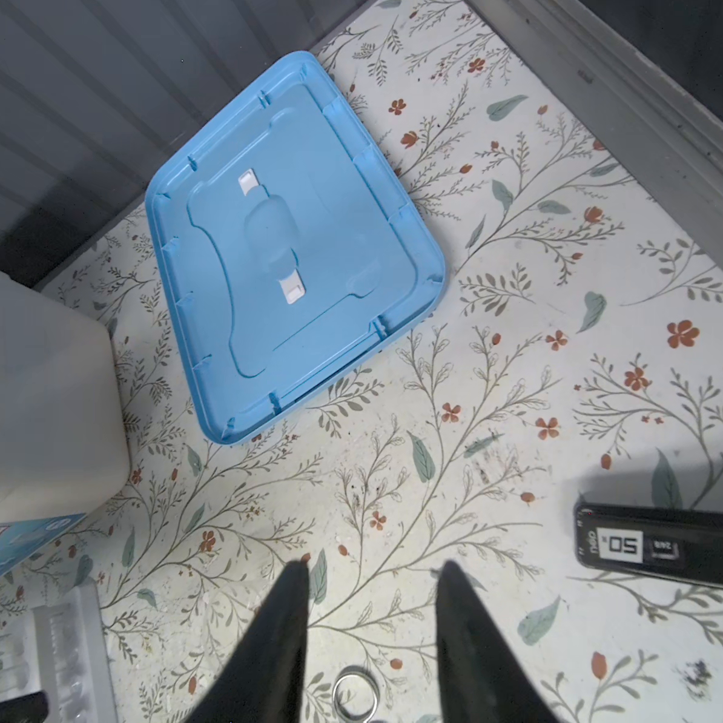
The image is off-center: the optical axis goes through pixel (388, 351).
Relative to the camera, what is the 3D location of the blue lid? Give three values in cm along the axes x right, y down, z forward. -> (-6.2, -7.3, 36.6)
